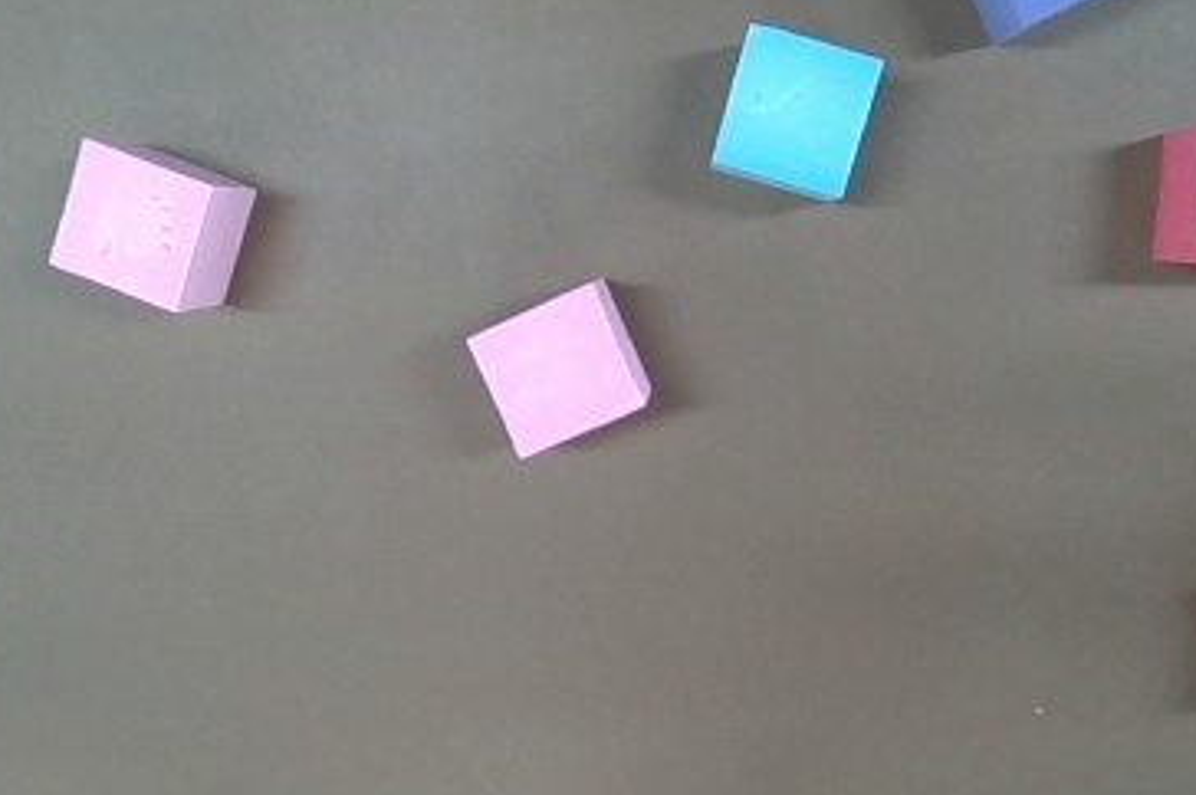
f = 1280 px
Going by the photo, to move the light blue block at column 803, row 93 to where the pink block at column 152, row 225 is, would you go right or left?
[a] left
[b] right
a
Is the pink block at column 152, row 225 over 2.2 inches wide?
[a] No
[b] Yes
b
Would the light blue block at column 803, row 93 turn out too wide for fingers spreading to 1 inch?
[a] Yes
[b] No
a
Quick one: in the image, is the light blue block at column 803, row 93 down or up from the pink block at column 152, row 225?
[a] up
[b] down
a
